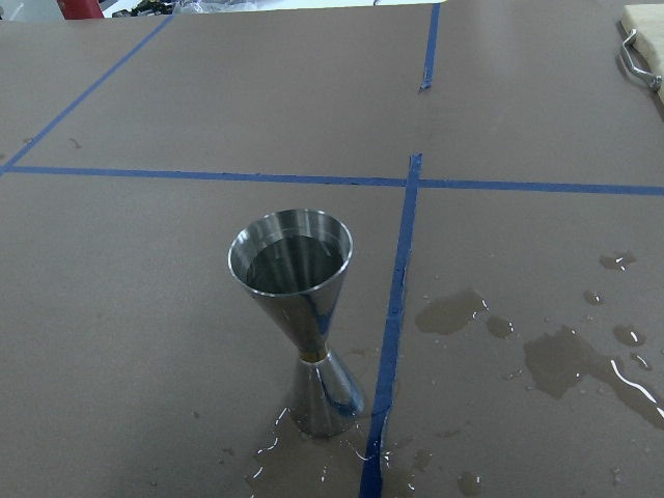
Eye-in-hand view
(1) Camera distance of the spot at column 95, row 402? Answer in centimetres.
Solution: Looks like 28.0 centimetres.
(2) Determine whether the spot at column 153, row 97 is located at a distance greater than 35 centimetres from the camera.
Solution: yes
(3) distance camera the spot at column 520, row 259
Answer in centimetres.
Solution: About 32.0 centimetres.
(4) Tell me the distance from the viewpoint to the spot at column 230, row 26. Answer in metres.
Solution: The depth is 0.686 metres.
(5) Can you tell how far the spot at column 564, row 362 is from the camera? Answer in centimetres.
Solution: 26.4 centimetres or so.
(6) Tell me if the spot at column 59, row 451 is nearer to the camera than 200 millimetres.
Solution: no
